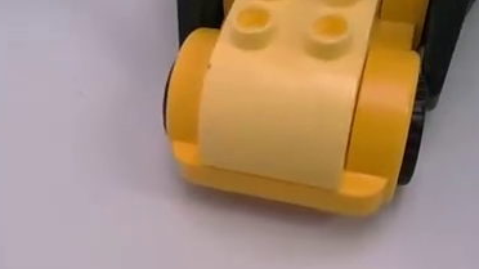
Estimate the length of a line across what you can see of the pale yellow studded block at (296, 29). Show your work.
Actual size ≈ 3.1 cm
Endpoints: (228, 15), (369, 44)
Size in pixels = √((369 - 228)² + (44 - 15)²) = 144 px
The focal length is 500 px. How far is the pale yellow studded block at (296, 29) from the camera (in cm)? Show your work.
Depth = focal length × actual size / size in pixels = 500 × 3.1 / 144 = 10.8 cm
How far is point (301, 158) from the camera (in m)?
0.111
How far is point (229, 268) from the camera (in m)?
0.128
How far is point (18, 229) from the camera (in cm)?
14.1
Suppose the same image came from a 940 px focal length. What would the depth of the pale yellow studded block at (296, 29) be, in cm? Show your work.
Depth = focal length × actual size / size in pixels = 940 × 3.1 / 144 = 20.2 cm
